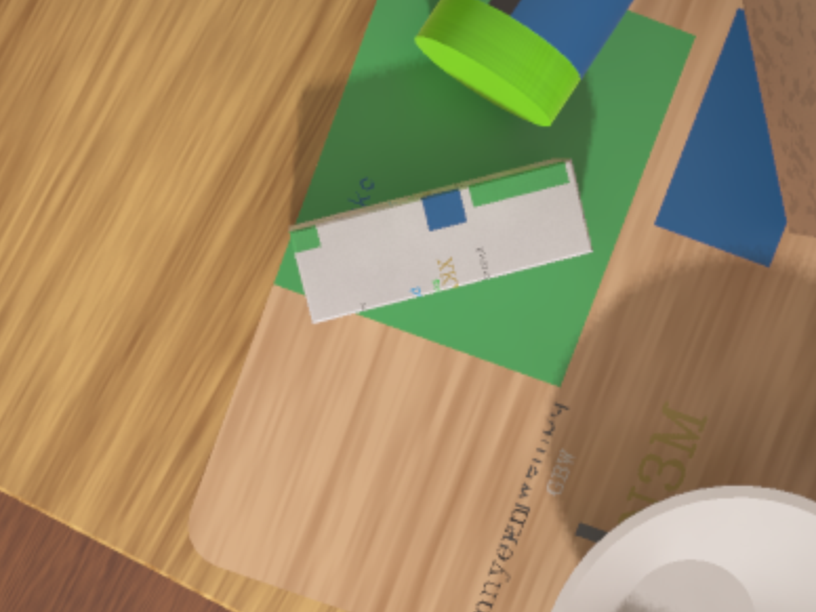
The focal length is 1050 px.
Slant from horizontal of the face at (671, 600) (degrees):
0°
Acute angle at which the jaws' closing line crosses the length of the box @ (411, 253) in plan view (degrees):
14°
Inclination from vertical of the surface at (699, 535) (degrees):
45°
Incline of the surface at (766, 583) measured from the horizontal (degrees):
45°
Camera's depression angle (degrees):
79°
